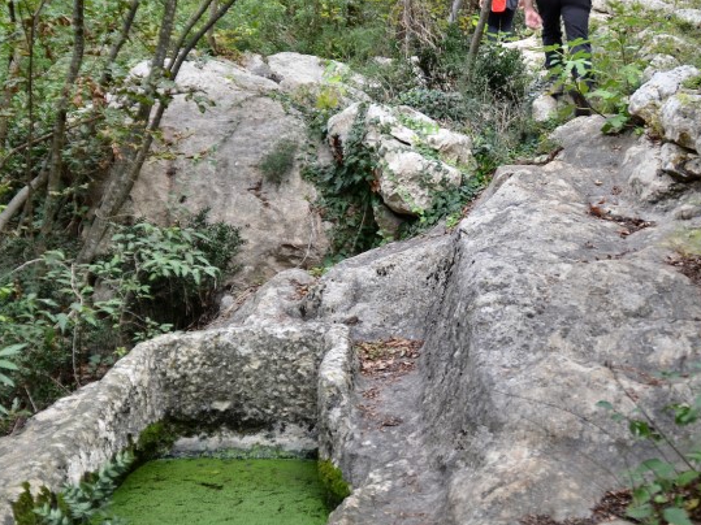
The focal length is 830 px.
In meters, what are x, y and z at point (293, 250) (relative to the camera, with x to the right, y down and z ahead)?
(-0.61, -0.13, 8.78)

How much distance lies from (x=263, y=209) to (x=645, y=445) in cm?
591

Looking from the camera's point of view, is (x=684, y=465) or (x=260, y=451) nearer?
(x=684, y=465)

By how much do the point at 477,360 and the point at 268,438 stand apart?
2.11 metres

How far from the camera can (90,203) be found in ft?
29.2

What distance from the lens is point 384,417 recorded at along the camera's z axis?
4.96 m

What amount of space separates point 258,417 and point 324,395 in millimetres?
898

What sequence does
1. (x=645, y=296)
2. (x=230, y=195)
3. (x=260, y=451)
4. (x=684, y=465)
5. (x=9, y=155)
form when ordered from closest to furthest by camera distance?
(x=684, y=465) < (x=645, y=296) < (x=260, y=451) < (x=9, y=155) < (x=230, y=195)

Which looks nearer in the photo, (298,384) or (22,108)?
(298,384)

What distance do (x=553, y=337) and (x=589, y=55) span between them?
403 centimetres

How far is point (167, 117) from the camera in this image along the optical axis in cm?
940

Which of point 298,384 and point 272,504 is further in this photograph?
point 298,384

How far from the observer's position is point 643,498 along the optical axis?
2764 mm

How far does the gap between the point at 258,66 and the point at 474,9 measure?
11.8 feet

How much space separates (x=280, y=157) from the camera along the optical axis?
29.9ft

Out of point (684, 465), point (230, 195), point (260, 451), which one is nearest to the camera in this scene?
point (684, 465)

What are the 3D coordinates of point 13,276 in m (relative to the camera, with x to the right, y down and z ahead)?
(-2.78, 0.11, 6.81)

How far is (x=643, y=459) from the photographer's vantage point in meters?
3.58

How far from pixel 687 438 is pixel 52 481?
3126mm

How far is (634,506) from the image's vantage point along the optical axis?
2.77 meters

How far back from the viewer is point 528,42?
11.8 m

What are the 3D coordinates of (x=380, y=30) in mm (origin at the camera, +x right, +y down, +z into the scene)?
(420, -3290, 11744)

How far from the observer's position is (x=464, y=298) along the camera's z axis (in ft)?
16.5
